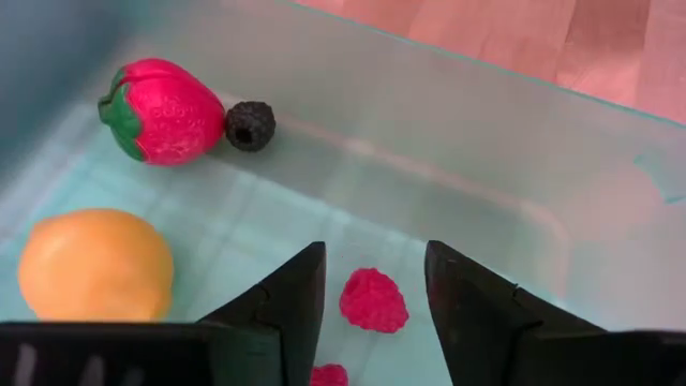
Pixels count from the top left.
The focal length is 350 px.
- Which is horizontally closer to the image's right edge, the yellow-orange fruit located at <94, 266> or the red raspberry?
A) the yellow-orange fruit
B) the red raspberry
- B
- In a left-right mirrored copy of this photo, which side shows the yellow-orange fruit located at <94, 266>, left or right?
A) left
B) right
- B
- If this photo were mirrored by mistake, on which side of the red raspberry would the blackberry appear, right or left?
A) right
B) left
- A
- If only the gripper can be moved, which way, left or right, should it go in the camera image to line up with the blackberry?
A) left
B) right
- A
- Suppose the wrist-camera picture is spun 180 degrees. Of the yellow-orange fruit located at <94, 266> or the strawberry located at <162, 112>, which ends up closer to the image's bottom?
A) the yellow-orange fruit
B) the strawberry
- B
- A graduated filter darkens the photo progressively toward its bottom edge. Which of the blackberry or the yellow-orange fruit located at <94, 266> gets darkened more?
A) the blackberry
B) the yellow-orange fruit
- B
